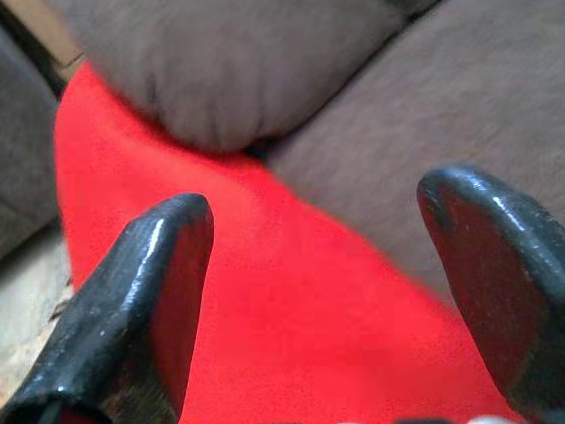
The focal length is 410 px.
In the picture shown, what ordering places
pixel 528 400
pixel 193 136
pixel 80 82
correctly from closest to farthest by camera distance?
pixel 528 400
pixel 193 136
pixel 80 82

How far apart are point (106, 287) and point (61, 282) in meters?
0.944

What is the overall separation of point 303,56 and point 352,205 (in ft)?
0.299

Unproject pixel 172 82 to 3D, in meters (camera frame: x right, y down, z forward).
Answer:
(-0.063, -0.074, 0.227)

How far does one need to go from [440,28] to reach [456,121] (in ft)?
0.259

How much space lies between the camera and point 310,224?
0.746 ft

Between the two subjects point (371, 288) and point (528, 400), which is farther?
point (371, 288)

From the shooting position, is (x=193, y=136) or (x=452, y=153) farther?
(x=193, y=136)

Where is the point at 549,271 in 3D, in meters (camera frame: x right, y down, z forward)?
(0.041, 0.009, 0.061)

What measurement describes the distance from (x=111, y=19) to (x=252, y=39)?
81 mm

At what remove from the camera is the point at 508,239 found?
68 mm

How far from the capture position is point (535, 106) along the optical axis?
185 millimetres

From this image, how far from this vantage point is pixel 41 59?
0.871m

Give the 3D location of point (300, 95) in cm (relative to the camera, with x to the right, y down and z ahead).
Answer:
(1.0, -7.1, 24.3)

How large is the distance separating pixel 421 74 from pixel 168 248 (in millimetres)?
207

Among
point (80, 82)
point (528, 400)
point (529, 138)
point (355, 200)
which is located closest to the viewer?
point (528, 400)

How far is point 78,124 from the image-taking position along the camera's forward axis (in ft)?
0.943

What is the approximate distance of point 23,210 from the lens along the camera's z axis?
0.833 metres

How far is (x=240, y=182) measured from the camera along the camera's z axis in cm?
24.9

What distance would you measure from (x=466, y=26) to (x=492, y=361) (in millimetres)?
220

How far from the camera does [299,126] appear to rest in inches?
10.22

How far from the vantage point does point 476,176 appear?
0.277 feet

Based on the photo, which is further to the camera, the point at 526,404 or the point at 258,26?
the point at 258,26
